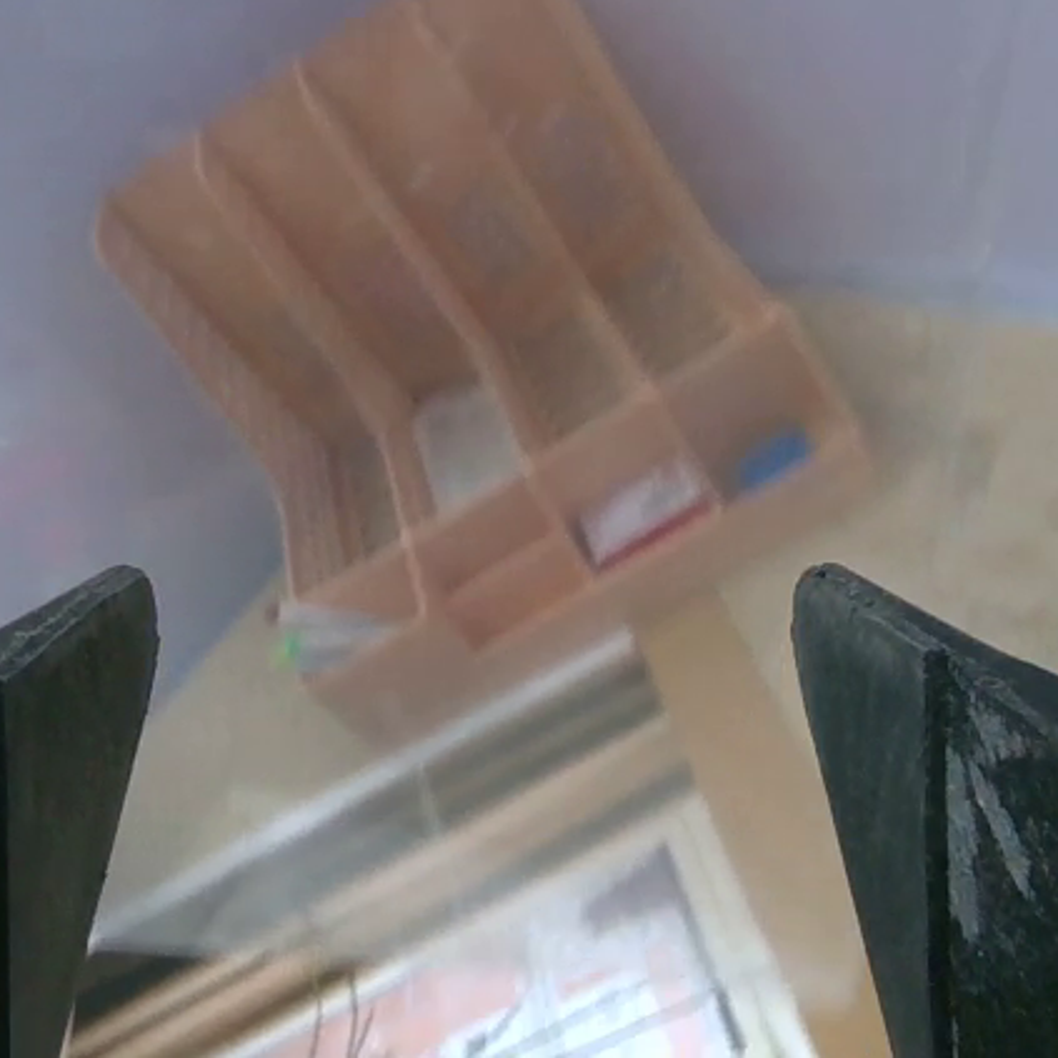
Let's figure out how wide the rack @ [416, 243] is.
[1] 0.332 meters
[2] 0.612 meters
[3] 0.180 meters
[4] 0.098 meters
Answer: [1] 0.332 meters
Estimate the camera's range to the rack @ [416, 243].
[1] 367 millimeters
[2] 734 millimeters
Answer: [2] 734 millimeters
